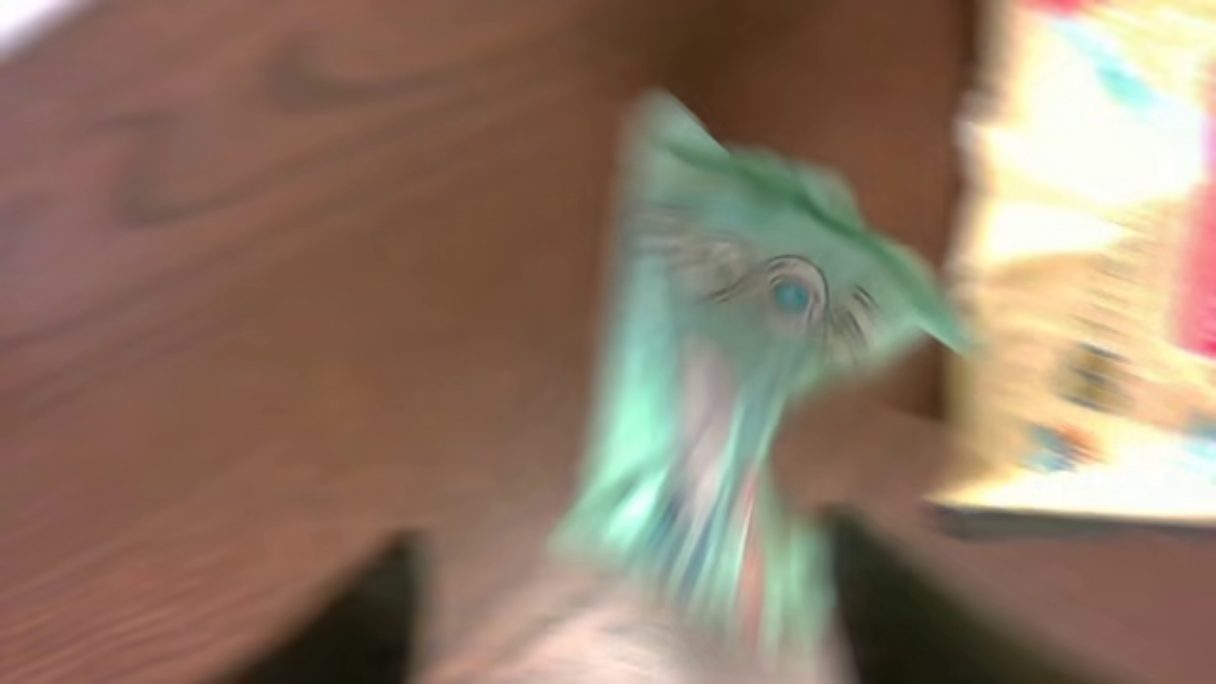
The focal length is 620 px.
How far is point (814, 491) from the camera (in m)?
0.24
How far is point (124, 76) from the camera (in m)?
0.27
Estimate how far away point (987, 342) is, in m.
0.21
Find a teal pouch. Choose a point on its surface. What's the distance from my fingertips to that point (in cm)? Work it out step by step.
Where the fingertips would meet: pixel (601, 566), depth ≈ 9.5 cm
Teal pouch: pixel (774, 301), depth ≈ 22.8 cm
Ahead = object depth - fingertip depth = 22.8 - 9.5 = 13.3 cm
Right of the fingertips ≈ 6.4 cm
Down from the fingertips ≈ -4.9 cm
Straight-line distance = √(ahead² + right² + down²) = √(13.3² + 6.4² + (-4.9)²) = 15.6 cm
